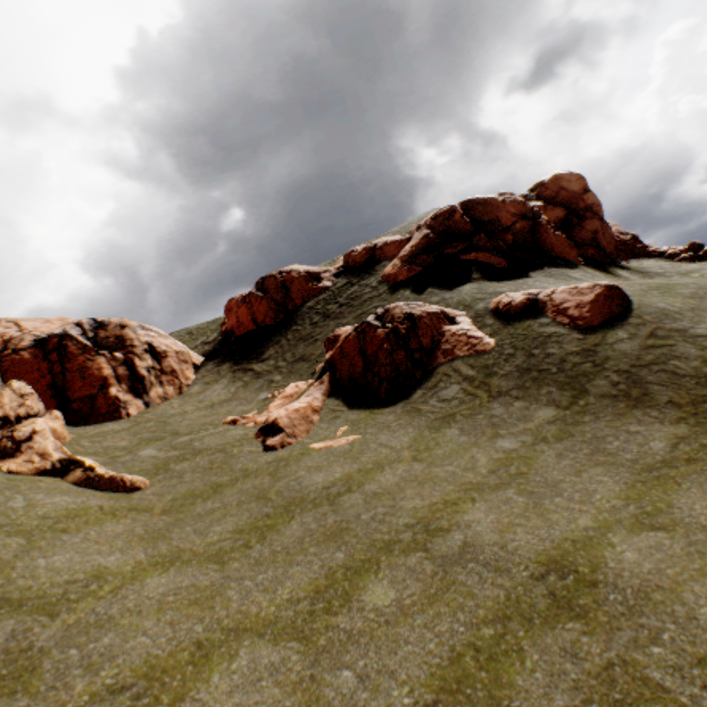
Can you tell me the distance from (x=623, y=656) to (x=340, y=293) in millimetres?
25021

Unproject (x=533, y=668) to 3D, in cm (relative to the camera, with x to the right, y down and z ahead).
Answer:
(250, 433, 764)

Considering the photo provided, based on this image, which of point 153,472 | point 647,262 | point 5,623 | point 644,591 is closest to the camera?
point 644,591

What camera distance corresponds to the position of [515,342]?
759 inches

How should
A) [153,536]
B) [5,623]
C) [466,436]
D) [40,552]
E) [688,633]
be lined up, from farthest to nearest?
[466,436] > [153,536] > [40,552] > [5,623] > [688,633]

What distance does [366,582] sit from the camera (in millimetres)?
10067

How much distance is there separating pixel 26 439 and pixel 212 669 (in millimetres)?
11424

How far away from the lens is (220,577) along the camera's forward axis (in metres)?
10.8

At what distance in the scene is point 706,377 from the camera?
14.7 m

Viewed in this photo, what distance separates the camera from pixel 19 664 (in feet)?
27.9

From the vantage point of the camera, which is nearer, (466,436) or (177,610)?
(177,610)

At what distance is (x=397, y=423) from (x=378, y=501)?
16.0 ft

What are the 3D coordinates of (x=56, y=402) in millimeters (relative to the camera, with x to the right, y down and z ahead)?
(-13819, 2181, 23924)

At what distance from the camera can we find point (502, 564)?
9638 mm

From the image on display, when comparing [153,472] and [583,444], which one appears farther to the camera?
[153,472]

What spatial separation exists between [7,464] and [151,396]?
36.7ft

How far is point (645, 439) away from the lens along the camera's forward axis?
13235 mm

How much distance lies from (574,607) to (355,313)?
67.0 feet

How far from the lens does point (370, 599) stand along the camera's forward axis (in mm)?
9590

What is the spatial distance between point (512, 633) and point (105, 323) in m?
26.2

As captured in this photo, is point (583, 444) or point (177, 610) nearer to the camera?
point (177, 610)

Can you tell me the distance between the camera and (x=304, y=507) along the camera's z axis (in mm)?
13213

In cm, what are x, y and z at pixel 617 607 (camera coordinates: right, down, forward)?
(398, 378, 818)
